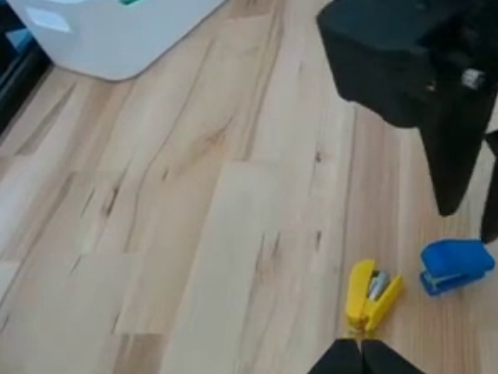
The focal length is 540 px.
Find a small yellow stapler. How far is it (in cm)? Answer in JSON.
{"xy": [376, 286], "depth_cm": 30.1}
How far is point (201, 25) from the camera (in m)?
0.55
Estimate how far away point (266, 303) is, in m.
0.32
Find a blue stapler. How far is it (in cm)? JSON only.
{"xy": [458, 261], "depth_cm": 29.3}
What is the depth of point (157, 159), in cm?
42.6
